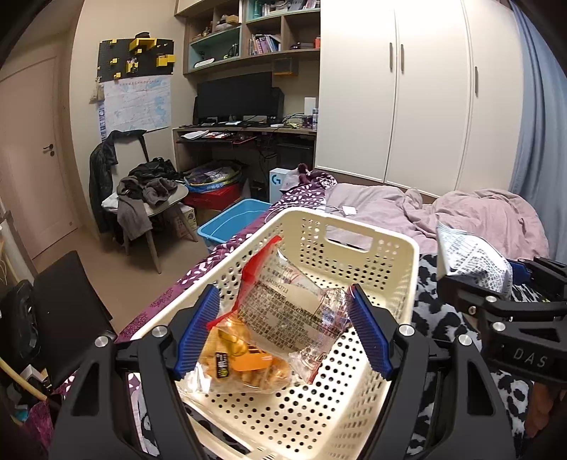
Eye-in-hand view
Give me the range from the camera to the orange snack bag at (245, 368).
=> 5.9 in
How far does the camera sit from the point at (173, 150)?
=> 74.3 in
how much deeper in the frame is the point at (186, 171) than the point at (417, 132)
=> 46.2 in
